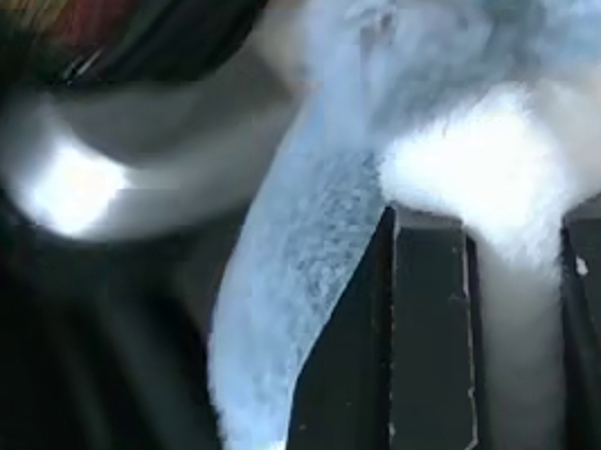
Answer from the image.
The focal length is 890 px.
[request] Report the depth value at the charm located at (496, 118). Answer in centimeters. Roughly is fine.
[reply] That's 8 cm.
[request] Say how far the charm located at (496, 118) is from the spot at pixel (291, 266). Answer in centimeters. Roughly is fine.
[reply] Approximately 3 cm.
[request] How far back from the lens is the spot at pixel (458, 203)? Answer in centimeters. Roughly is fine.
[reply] Around 8 cm.
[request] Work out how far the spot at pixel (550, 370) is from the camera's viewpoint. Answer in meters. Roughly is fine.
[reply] It's roughly 0.07 m from the lens.
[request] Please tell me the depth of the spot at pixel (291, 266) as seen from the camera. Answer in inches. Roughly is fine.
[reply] The camera is 4 in from the spot at pixel (291, 266).
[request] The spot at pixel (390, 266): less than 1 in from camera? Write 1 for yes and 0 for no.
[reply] 0
